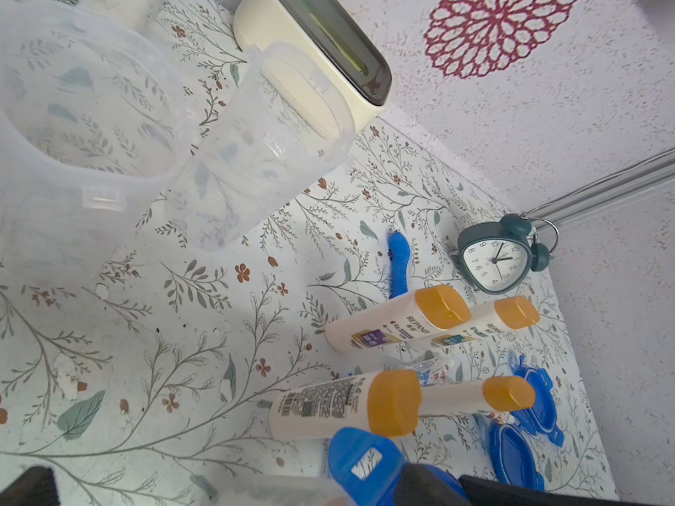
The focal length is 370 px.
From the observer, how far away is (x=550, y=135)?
30.04 inches

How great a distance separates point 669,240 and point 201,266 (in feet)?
2.780

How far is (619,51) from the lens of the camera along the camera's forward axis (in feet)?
2.097

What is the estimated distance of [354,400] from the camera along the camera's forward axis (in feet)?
0.792

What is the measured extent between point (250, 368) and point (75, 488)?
0.467 feet

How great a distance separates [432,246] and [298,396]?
34.3 centimetres

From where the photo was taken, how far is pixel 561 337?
78.0 cm

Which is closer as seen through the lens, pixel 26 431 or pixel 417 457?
pixel 26 431

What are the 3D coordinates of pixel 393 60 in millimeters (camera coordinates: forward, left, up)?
(587, -70, 257)

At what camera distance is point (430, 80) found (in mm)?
627

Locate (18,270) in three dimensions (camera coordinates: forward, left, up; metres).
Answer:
(0.177, 0.186, -0.009)

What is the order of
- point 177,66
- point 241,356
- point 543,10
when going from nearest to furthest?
1. point 241,356
2. point 177,66
3. point 543,10

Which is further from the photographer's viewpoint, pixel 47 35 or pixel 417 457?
pixel 417 457

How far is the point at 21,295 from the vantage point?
0.607ft

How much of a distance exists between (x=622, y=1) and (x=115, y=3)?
59.8 cm

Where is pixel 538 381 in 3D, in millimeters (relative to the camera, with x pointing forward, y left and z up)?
(631, -279, -179)

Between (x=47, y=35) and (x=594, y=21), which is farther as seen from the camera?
(x=594, y=21)

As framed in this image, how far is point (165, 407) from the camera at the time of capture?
228mm

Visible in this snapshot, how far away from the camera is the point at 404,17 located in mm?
534

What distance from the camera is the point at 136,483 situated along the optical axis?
0.200 meters

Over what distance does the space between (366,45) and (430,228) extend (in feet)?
0.798

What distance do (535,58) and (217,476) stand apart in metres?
0.653

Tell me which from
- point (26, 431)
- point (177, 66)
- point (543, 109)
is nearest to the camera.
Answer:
point (26, 431)
